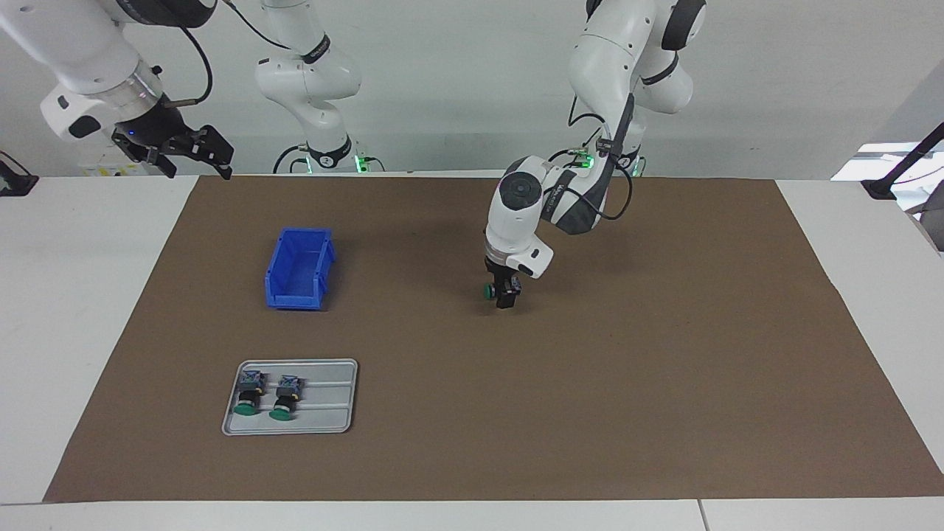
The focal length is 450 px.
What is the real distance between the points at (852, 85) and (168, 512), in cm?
249.8
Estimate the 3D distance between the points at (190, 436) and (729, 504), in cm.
97.3
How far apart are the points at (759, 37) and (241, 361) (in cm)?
190.9
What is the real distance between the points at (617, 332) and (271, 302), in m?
0.748
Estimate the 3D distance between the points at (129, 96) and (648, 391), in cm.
95.4
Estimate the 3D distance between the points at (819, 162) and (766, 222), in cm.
130.5
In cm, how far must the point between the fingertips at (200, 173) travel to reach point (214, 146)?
11.0
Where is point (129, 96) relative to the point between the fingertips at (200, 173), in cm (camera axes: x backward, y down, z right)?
19.1, -5.3, 3.1
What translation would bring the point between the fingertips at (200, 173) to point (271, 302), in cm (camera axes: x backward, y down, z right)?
-24.2, 22.7, 0.6
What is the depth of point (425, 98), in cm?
173.9
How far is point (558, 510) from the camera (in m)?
0.776
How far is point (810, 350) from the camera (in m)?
0.967
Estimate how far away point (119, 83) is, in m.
0.522
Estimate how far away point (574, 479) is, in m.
0.804
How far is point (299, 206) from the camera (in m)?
1.173
